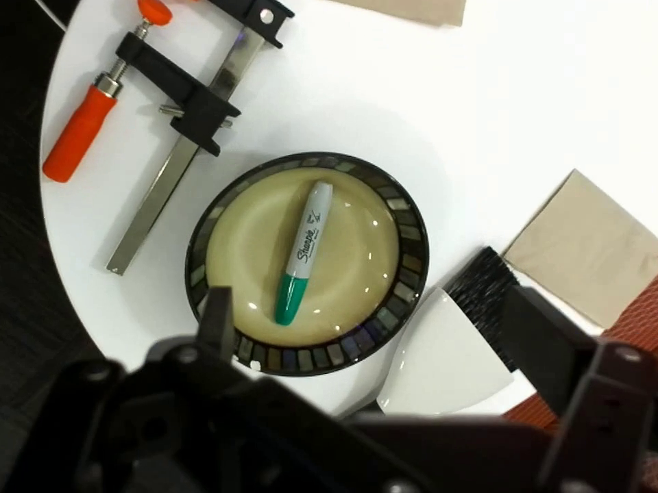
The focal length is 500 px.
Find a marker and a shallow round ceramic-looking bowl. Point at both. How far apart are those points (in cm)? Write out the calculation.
Marker: pixel (299, 264), depth ≈ 41.1 cm
Shallow round ceramic-looking bowl: pixel (367, 279), depth ≈ 45.5 cm
Gap in the image plane ≈ 6.5 cm
Depth gap = 45.5 - 41.1 = 4.4 cm
Distance = √(gap in the image plane² + depth gap²) = √(6.5² + 4.4²) = 7.8 cm
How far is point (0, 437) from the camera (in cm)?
132.9
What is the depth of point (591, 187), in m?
0.472
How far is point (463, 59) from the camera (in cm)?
41.2
